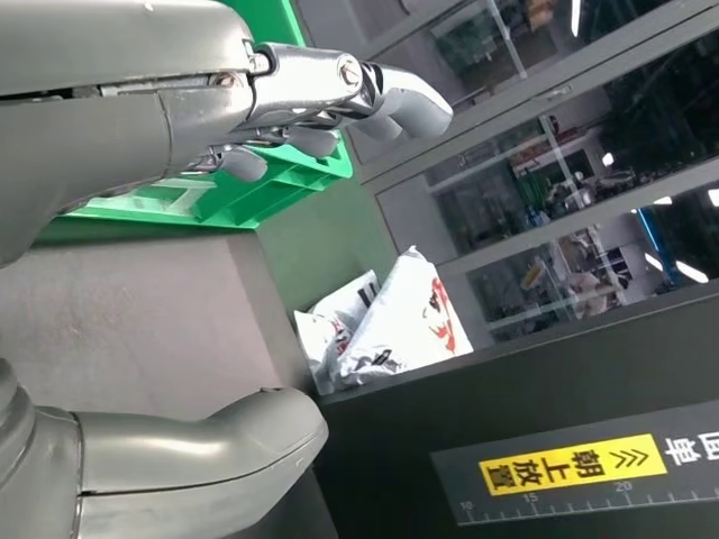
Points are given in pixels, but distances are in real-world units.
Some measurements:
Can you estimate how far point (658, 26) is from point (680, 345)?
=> Approximately 259.2 cm.
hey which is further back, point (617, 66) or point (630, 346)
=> That's point (617, 66).
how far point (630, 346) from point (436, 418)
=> I'd say 11.8 cm.
